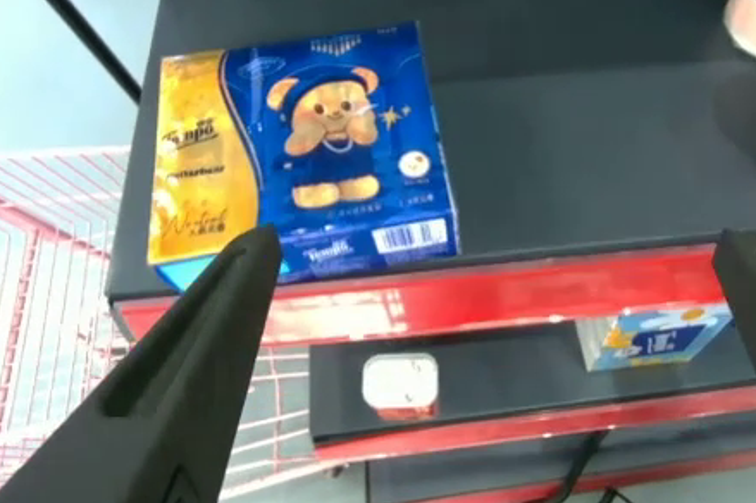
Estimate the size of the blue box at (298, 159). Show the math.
Actual span: about 15.1 cm
Endpoints: (156, 180), (437, 140)
Span in the image = sqrt((437 - 156)^2 + (180 - 140)^2) = 284 px
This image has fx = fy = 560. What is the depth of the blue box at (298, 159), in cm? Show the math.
Depth = focal length * actual span / span in the image = 560 * 15.1 / 284 = 29.8 cm
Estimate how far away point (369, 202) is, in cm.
28.2
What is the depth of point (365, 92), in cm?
31.2
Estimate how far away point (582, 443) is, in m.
1.058
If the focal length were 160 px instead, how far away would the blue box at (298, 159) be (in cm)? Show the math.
Depth = focal length * actual span / span in the image = 160 * 15.1 / 284 = 8.5 cm
